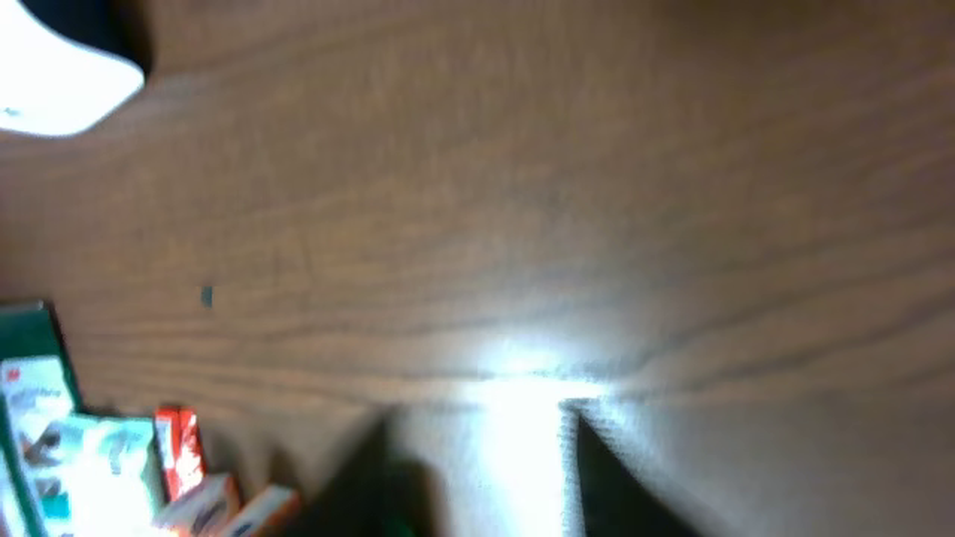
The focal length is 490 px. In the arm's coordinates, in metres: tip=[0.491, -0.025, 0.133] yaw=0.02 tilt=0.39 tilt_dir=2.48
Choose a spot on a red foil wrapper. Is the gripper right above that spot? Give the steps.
Red foil wrapper: pixel (176, 427)
Going straight down, the gripper lands at: (567, 289)
Error right in the picture ≈ -0.261 m
Error up in the picture ≈ -0.117 m
Picture right, in the arm's axes = (cos(yaw), sin(yaw)) = (cos(0.02), sin(0.02)) = (1.000, 0.020)
Picture up, in the arm's axes = (-sin(yaw), cos(yaw)) = (-0.020, 1.000)
Move = error right × picture right + error up × picture up = -0.261 × (1.000, 0.020) + (-0.117) × (-0.020, 1.000) = (-0.259, -0.122) m
New position = tip + move = (0.491, -0.025) + (-0.259, -0.122) = (0.232, -0.147) m
Distance to move = √((-0.259)² + (-0.122)²) = 0.286 m
Lined up (within 0.02 m)? 0.286 ≥ 0.02, so no
